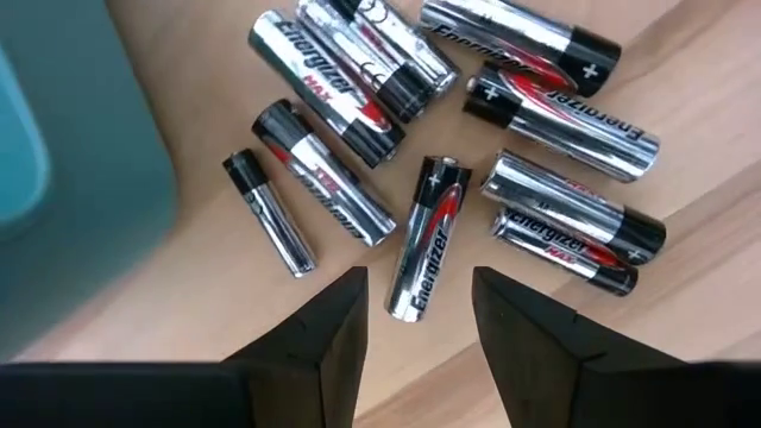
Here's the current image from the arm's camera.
Prompt: Hey, is the hand aimed at the thin dark battery @ 585,259 to within about 3 cm? True or false?
Response: False.

Prompt: What's the fingertip-to-target distance if the target is the silvery battery @ 540,194?
Response: About 4.1 cm.

Prompt: Checking: how far is the thin dark battery @ 585,259 from my camera right now?
Response: About 10.8 cm.

